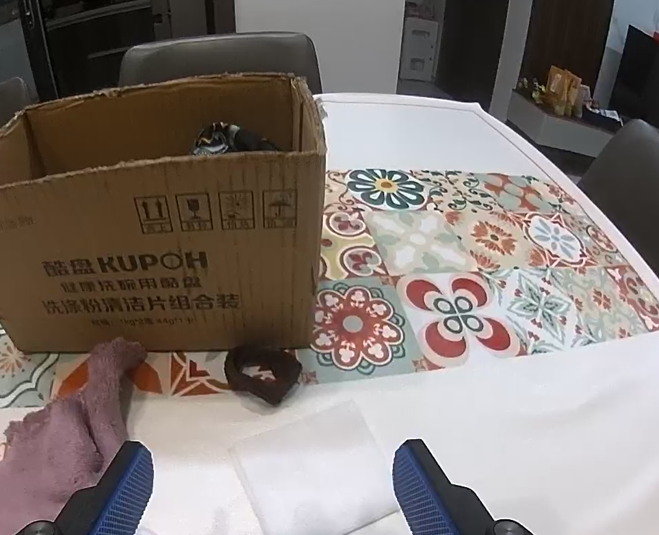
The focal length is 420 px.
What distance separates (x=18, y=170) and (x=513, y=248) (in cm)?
46.9

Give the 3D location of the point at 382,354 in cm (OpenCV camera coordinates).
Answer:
(3.9, 6.2, 30.0)

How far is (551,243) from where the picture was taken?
439mm

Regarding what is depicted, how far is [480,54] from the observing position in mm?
2744

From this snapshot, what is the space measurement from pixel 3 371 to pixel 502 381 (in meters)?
0.389

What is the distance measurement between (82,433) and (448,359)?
0.835ft

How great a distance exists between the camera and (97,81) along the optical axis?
2.873 meters

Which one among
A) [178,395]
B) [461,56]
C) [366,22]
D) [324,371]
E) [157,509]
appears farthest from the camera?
[461,56]

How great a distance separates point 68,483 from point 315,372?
6.94 inches

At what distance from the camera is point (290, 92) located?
30.9 centimetres

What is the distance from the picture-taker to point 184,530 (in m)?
0.191

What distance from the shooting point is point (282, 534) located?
0.644 feet

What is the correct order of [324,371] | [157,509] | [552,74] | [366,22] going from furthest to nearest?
[552,74] → [366,22] → [324,371] → [157,509]

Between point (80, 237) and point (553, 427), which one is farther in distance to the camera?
point (553, 427)

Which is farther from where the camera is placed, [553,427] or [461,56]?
[461,56]

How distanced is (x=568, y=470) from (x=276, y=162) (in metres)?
0.272

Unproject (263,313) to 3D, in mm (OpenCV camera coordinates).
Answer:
(-41, 29, 264)

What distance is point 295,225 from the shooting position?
0.718 feet

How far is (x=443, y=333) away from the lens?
320 millimetres

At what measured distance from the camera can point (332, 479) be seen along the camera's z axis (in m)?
0.225

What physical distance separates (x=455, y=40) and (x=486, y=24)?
0.489 m

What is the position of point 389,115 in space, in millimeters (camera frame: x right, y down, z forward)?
(106, -258, 679)

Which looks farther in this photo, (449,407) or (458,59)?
(458,59)
